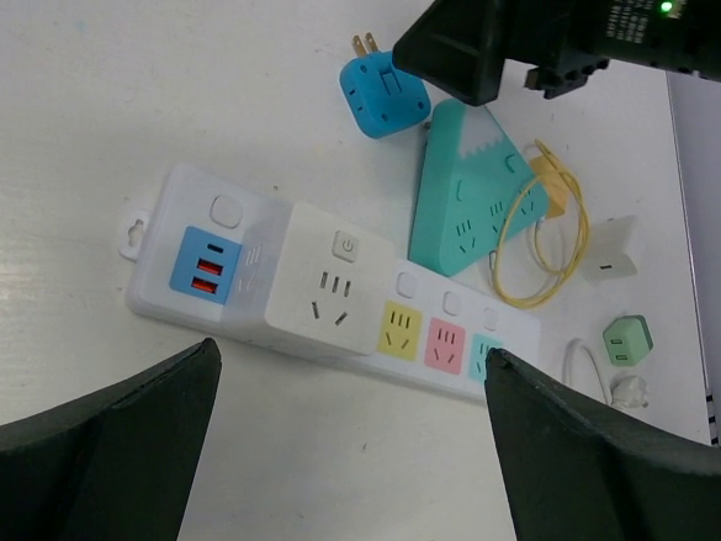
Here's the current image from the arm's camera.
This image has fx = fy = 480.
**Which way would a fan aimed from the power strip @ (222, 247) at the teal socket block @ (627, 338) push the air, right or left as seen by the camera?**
right

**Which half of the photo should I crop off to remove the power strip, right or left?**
left

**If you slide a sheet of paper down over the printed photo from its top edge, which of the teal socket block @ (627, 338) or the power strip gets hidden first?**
the power strip

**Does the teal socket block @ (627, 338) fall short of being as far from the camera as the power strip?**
no

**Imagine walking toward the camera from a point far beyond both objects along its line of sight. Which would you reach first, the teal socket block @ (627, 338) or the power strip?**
the teal socket block

